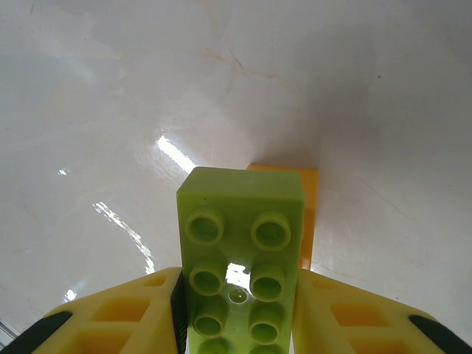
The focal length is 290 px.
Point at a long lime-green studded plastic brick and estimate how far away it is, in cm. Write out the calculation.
Location: (241, 217)
Edges: (182, 260), (297, 260)
Apparent span = 297 − 182 = 115 px
True span ≈ 3.1 cm
Depth = focal length × true span / apparent span = 290 × 3.1 / 115 = 7.8 cm
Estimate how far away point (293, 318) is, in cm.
8.4
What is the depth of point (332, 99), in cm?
11.6
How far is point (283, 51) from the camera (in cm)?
11.4
